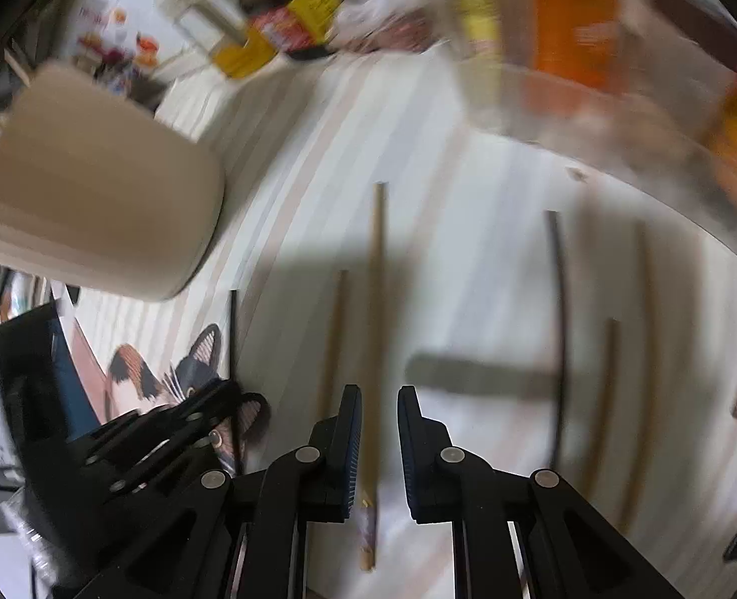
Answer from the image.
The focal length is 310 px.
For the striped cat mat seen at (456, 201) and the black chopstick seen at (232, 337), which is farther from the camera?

black chopstick

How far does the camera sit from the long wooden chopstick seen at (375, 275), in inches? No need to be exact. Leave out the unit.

7

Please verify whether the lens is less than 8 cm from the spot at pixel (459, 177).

No

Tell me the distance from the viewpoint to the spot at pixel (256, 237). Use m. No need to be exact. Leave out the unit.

0.21

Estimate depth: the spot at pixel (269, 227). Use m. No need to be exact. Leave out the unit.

0.21

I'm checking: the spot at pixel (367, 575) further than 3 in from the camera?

Yes

